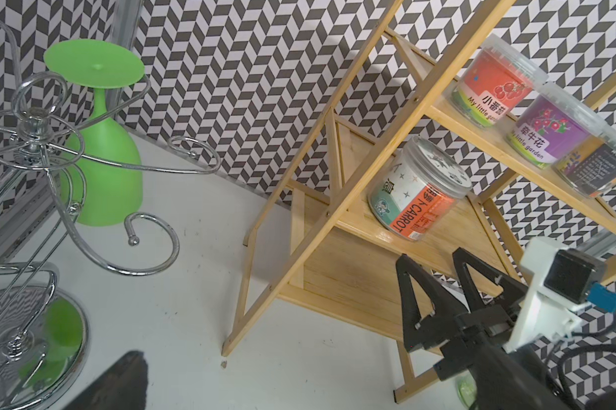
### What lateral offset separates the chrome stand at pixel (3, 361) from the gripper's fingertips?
left 32.4 cm

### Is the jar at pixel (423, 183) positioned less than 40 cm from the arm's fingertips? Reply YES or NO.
YES

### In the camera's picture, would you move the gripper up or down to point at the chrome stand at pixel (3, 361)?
down

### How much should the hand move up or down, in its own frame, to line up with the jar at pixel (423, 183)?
down 8.4 cm

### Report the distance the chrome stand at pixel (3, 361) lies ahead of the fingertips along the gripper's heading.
17.5 cm

